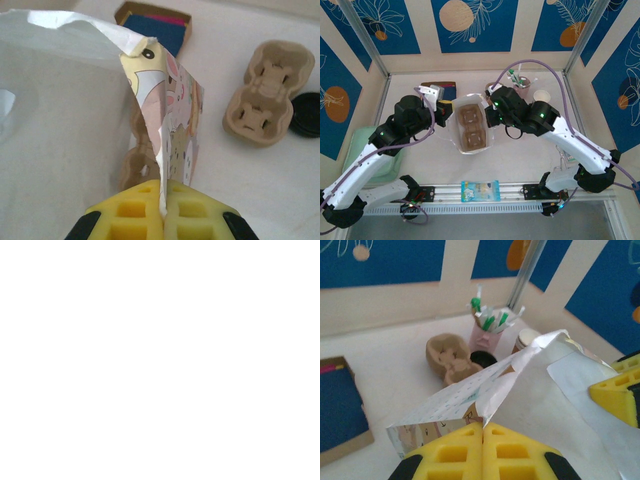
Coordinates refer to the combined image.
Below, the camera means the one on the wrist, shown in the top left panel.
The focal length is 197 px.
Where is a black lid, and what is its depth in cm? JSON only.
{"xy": [306, 115], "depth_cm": 38.9}
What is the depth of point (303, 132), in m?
0.375
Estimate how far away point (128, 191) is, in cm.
7.8
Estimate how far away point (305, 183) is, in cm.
37.1
